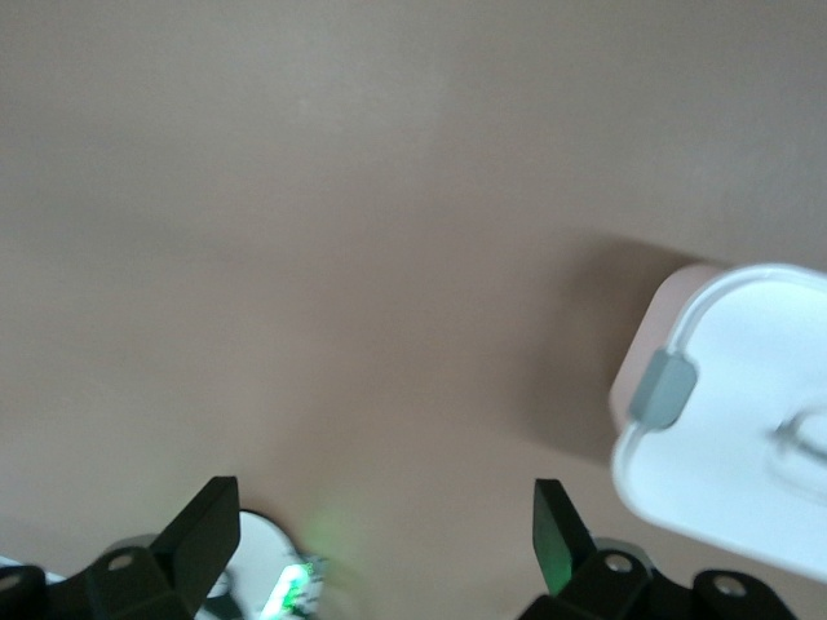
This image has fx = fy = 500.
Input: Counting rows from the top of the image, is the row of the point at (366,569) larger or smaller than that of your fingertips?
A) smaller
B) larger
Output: B) larger
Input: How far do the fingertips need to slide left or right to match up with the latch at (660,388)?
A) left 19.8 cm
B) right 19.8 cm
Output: B) right 19.8 cm
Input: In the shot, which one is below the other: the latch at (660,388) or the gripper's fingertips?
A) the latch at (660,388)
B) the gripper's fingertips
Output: B) the gripper's fingertips
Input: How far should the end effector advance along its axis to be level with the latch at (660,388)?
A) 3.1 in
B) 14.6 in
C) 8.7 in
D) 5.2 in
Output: C) 8.7 in
